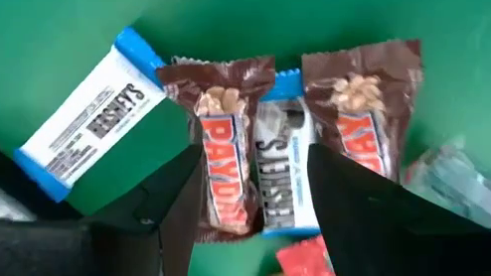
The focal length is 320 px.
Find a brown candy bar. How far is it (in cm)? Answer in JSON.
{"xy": [363, 79], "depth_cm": 12.3}
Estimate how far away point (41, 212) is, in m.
0.154
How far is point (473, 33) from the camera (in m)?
0.133
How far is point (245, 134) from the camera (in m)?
0.124
